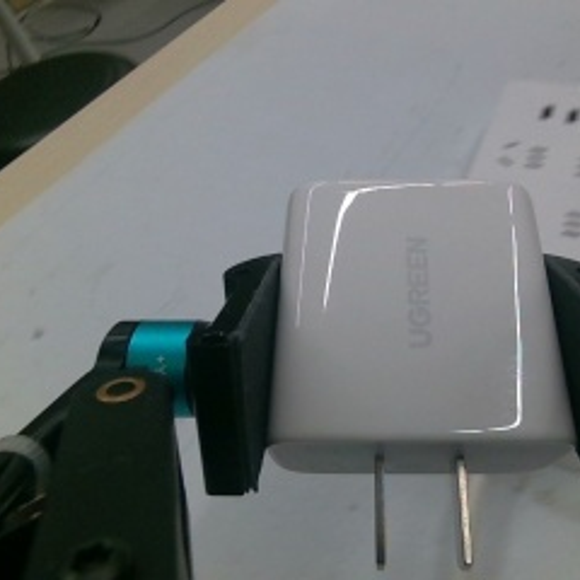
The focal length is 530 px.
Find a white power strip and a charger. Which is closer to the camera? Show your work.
White power strip: at (566, 146), depth: about 27.6 cm
Charger: at (421, 378), depth: about 9.0 cm
Depths: 9.0 < 27.6
Answer: charger
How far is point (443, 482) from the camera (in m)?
0.207
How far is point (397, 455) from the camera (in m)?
0.089
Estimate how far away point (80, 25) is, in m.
2.094
